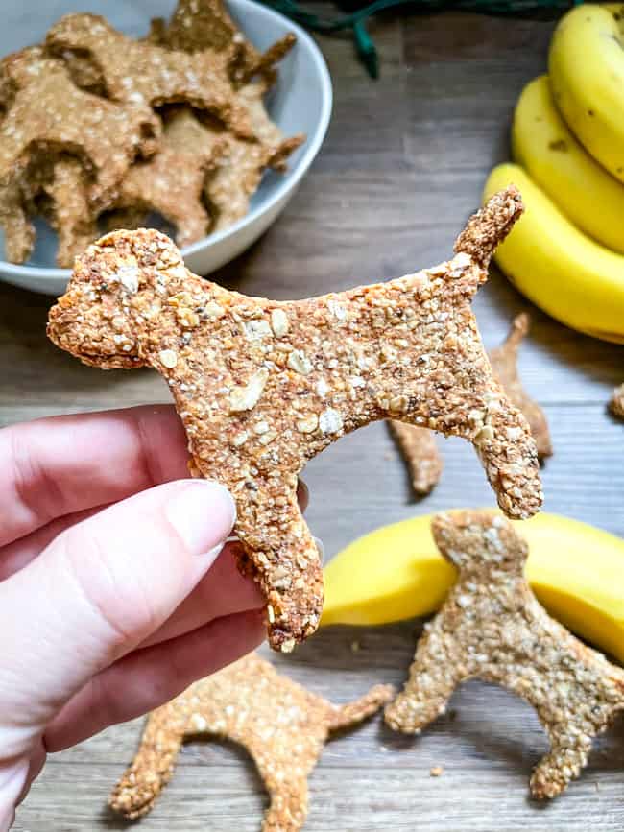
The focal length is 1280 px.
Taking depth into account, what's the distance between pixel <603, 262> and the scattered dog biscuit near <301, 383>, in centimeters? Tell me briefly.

Pixel <603, 262> and the scattered dog biscuit near <301, 383> are 11.2 cm apart.

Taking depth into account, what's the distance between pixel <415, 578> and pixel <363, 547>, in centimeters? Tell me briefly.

Pixel <415, 578> and pixel <363, 547> are 1.5 cm apart.

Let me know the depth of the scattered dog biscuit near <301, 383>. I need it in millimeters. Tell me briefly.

In this image, the depth of the scattered dog biscuit near <301, 383> is roughly 222 mm.

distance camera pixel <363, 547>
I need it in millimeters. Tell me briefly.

Pixel <363, 547> is at a depth of 296 mm.

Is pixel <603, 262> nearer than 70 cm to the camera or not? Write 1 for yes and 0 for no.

1

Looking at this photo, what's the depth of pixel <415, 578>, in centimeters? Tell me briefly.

Pixel <415, 578> lies at roughly 28.8 cm from the camera.

